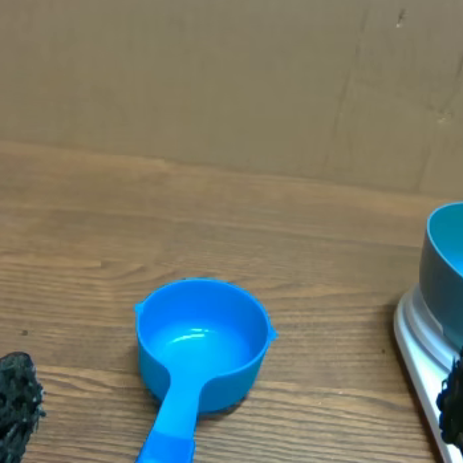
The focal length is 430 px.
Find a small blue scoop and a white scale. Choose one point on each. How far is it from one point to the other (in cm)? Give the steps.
Small blue scoop: at (206, 334), depth ≈ 31.8 cm
White scale: at (427, 350), depth ≈ 31.7 cm
Difference across the image ≈ 16.4 cm
Depth difference = 31.8 - 31.7 = 0.1 cm
Total distance = √(difference across the image² + depth difference²) = √(16.4² + 0.1²) = 16.4 cm
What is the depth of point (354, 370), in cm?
32.6
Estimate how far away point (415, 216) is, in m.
0.572
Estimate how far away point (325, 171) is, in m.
0.635
